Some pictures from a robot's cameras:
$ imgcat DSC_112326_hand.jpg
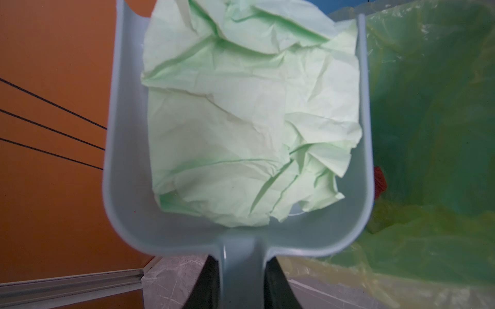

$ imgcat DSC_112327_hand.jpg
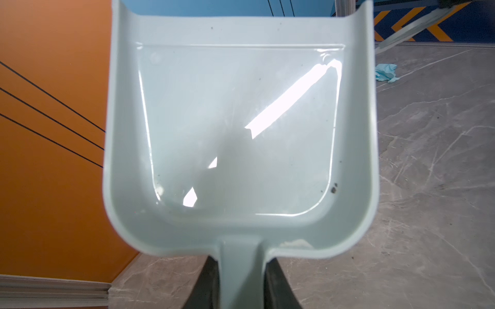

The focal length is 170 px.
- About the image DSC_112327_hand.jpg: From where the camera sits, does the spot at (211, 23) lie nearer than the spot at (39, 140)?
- Yes.
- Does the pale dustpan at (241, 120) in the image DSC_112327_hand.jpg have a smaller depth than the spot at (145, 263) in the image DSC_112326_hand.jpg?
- Yes.
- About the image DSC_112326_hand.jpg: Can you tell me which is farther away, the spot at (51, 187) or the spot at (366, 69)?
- The spot at (51, 187).
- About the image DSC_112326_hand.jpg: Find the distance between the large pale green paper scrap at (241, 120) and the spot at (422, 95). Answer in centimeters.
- Approximately 22.4 cm.
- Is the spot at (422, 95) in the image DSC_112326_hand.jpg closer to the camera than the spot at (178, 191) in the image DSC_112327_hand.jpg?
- No.
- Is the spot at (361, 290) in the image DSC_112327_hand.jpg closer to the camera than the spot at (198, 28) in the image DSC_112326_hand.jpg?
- No.
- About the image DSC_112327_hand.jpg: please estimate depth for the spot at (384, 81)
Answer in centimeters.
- Approximately 46.4 cm.
